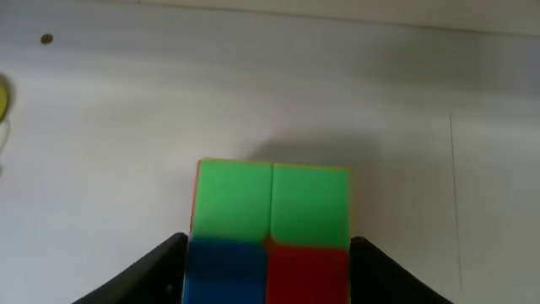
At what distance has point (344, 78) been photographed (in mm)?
167

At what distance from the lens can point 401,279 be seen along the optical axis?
0.220ft

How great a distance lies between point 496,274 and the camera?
0.134 metres

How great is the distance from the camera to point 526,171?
0.149m

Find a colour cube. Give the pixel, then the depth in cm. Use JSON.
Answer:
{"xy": [270, 212], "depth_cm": 9.1}

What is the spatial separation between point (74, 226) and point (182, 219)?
0.056 metres

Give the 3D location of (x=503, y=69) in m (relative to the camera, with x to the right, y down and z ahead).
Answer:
(0.144, -0.052, 0.168)

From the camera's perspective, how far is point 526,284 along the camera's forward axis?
0.434ft

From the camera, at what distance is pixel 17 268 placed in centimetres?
13.5

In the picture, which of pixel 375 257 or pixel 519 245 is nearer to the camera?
pixel 375 257

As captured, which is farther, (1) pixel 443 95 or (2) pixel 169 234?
(1) pixel 443 95

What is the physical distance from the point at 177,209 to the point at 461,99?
0.569ft

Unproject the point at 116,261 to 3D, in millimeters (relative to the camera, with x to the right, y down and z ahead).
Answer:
(-75, 53, 136)

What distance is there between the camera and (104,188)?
0.148 m

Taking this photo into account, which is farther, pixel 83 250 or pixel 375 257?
pixel 83 250

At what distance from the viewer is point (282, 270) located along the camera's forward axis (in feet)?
0.282

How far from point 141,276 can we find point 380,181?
0.407 feet

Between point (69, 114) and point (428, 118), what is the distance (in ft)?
0.689
